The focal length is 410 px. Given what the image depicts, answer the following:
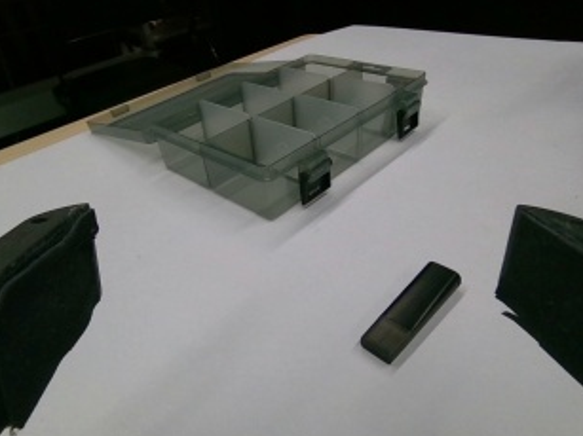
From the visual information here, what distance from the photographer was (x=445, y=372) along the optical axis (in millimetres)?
176

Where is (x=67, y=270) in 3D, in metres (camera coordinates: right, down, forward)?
(-0.043, 0.010, 0.076)

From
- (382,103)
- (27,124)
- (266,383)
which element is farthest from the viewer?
(27,124)

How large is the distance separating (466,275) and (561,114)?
23.1 centimetres

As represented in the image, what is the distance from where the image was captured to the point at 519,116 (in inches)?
14.40

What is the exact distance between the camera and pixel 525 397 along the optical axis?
0.165m

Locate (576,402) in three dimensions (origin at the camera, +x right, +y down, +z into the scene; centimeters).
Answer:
(10.9, 7.1, 16.3)

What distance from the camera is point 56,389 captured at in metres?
0.178

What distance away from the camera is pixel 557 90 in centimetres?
40.3

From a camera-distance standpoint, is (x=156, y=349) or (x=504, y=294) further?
(x=156, y=349)

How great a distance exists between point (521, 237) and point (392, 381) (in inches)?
4.72

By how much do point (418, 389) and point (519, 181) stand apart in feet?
0.597

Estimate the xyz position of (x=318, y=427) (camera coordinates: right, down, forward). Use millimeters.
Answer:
(10, 81, 160)

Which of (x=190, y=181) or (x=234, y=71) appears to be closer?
(x=190, y=181)

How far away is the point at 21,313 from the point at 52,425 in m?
0.136

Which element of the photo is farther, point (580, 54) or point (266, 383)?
point (580, 54)

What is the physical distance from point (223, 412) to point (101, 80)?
4.395 feet

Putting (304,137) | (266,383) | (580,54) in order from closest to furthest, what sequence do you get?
(266,383) → (304,137) → (580,54)

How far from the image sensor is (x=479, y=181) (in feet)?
0.948

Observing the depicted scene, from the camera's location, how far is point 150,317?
0.209 m

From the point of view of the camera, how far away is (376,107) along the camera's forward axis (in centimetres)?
30.7

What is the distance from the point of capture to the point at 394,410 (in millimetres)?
164

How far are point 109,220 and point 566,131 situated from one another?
357mm
